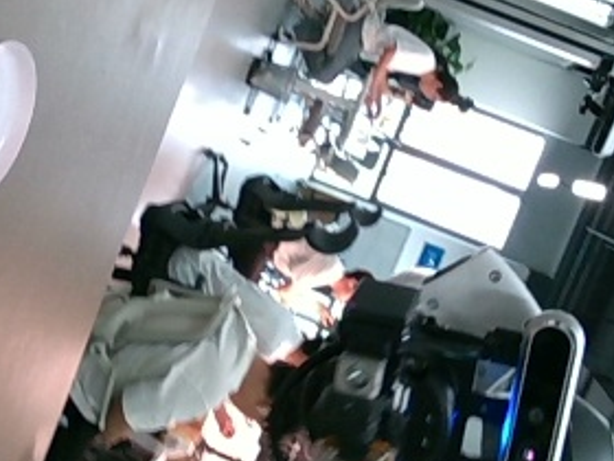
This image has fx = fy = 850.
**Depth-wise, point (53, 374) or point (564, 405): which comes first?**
point (564, 405)

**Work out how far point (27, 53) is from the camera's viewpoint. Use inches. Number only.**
36.4

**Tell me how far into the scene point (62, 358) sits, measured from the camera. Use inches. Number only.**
61.2

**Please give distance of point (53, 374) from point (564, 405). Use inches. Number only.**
49.9

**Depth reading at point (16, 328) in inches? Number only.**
49.8

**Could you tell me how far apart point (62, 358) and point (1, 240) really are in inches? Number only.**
20.4

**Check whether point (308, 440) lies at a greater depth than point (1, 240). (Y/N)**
N

